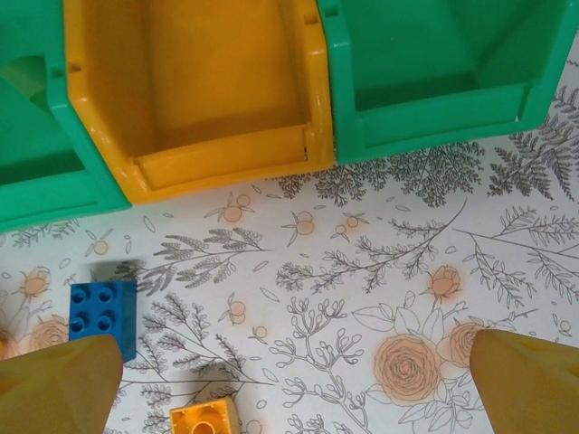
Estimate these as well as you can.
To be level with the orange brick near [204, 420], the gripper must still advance 6 cm.
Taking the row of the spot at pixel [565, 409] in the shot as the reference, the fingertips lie above it.
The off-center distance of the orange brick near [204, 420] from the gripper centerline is 5 cm to the left.
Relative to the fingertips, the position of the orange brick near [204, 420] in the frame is lower.
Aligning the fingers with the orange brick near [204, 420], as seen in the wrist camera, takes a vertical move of 11 cm down.
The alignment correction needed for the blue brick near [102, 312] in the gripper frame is 11 cm to the left and 6 cm down.
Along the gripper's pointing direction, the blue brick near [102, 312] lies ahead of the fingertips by 9 cm.
